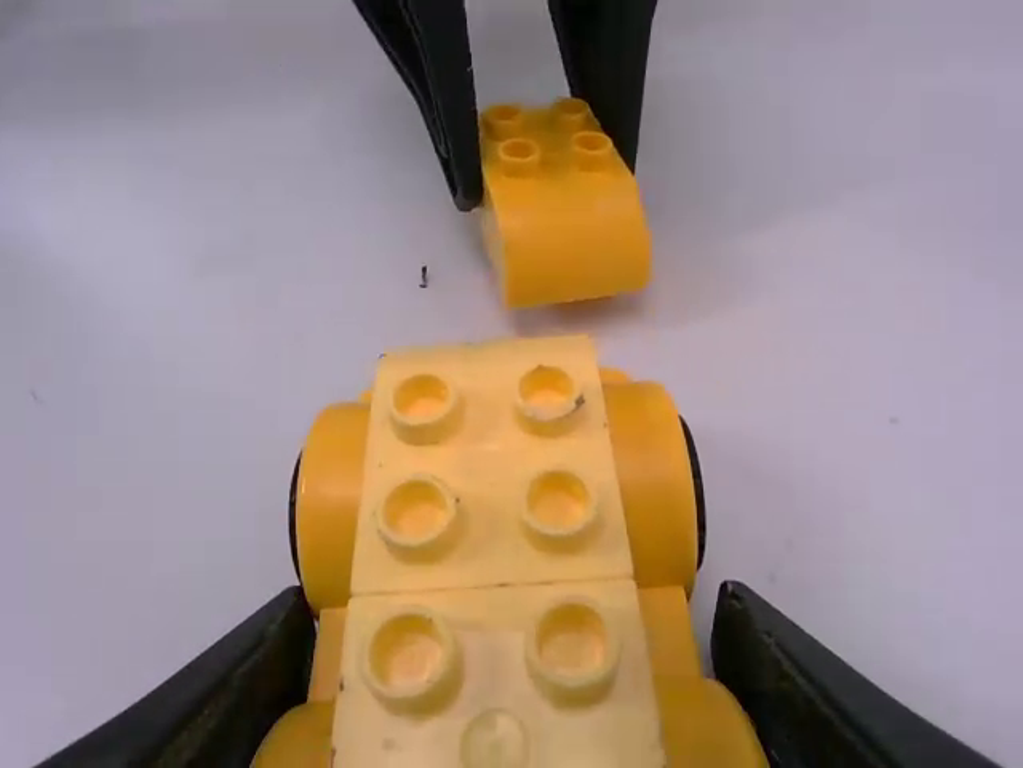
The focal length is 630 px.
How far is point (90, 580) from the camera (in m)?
0.115
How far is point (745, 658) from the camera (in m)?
0.081
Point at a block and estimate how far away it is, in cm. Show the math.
Location: (491, 487)
Edges: (365, 472), (610, 455)
Span in pixels = sqrt((610 - 365)^2 + (472 - 455)^2) = 246 px
Physical span ≈ 3.1 cm
Distance from the camera = focal length * physical span / span in pixels = 630 * 3.1 / 246 = 7.9 cm
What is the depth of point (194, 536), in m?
0.119
